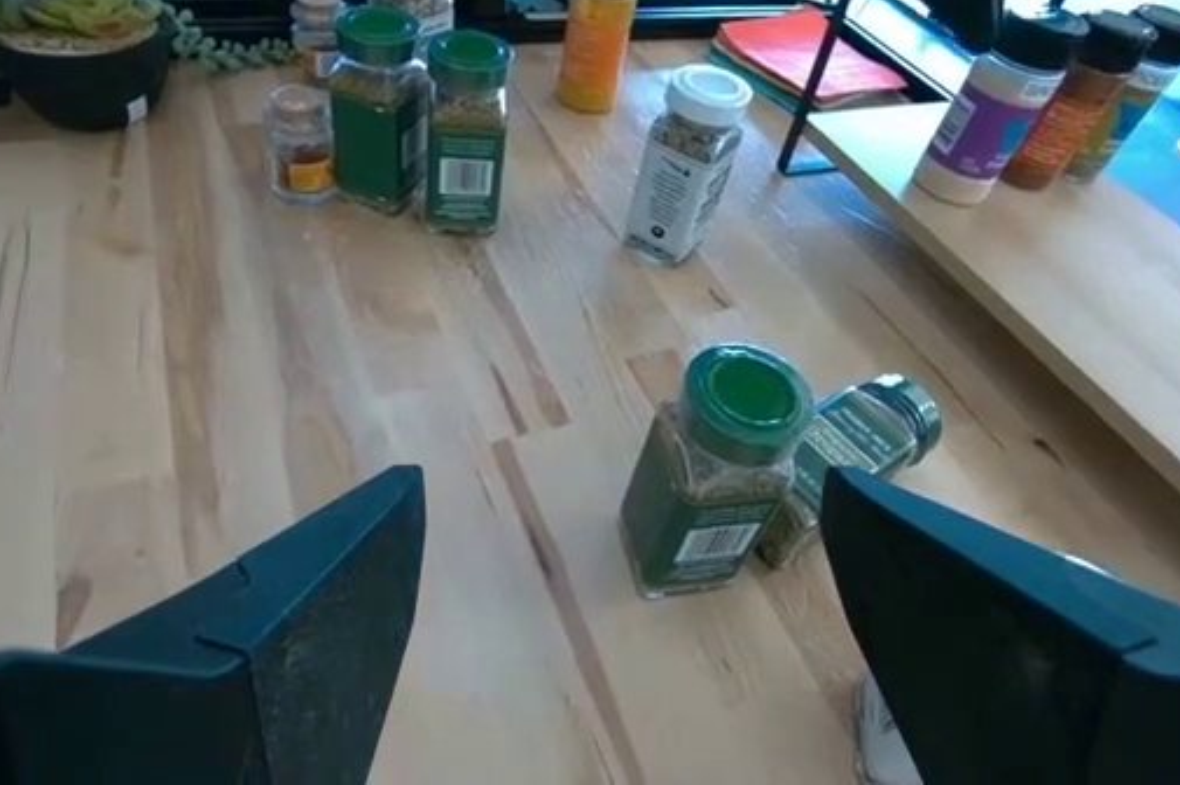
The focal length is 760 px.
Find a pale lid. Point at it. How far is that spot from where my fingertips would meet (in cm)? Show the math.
Where the fingertips would meet: at (629, 498), depth: about 10.9 cm
Pale lid: at (711, 94), depth: about 39.7 cm
Ahead = object depth - fingertip depth = 39.7 - 10.9 = 28.8 cm
Right of the fingertips: about 7.1 cm
Down from the fingertips: about -16.3 cm
Straight-line distance = sqrt(ahead^2 + right^2 + down^2) = sqrt(28.8^2 + 7.1^2 + (-16.3)^2) = 33.8 cm
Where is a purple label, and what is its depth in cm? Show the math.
Position in the image: (987, 122)
Opposite edges: (955, 98), (1023, 139)
Apparent size = sqrt((1023 - 955)^2 + (139 - 98)^2) = 79 px
True size: about 4.7 cm
Distance from the camera = focal length * true size / apparent size = 760 * 4.7 / 79 = 45.2 cm
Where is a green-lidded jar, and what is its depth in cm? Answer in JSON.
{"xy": [711, 482], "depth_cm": 25.5}
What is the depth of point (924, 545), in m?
0.081
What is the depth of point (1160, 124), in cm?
270.9
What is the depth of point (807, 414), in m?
0.250
